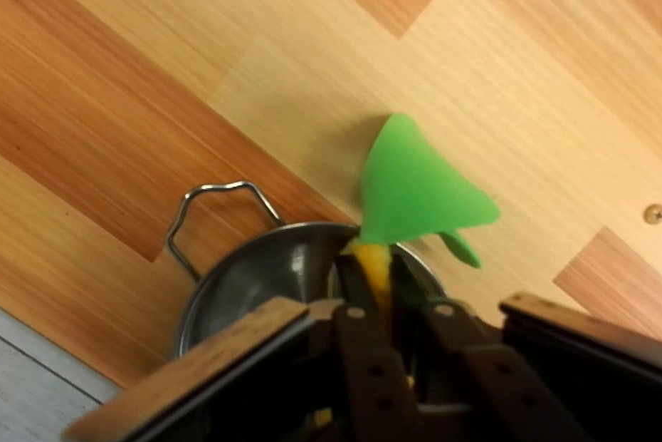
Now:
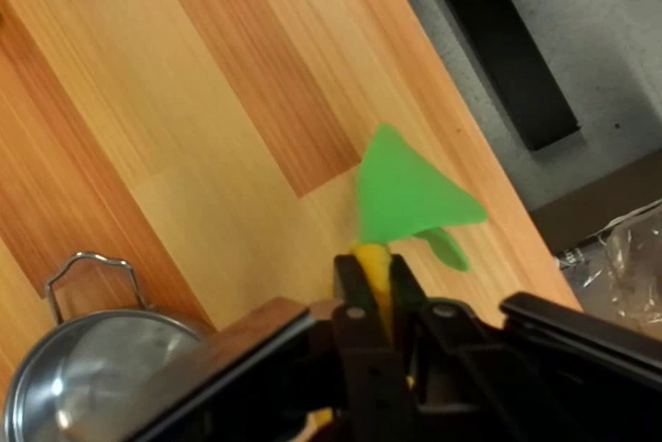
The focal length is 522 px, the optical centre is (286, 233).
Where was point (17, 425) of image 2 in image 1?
hidden
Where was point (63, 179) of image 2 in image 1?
[125, 118]
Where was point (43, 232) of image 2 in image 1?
[125, 187]
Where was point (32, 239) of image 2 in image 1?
[116, 200]
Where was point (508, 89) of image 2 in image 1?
out of view
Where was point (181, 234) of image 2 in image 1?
[280, 132]
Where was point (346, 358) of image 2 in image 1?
on the gripper
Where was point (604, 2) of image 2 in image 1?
out of view
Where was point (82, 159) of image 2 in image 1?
[137, 87]
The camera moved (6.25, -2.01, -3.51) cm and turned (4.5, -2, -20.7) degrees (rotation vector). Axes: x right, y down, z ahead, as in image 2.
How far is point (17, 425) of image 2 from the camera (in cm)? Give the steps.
Match in image 1: hidden, so can't triangulate
Depth by eye ≈ 21.9 cm
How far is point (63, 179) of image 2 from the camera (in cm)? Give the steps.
Match in image 1: (125, 118)
Lens distortion: small
Corrected for the turn = (125, 118) rotated by (-4.5, 2, 20.7) degrees = (189, 116)
Shift in x = 189 - 63 = 126 px
Pixels from centre = 189 - 286 = -97 px
Depth = (focal length · move right - pixels from centre · move ahead) / shift = (522 · 6.25 - (-97) · (-3.51)) / 126 = (3262.5 - 340.47) / 126 = 2922.03 / 126 = 23.2 cm
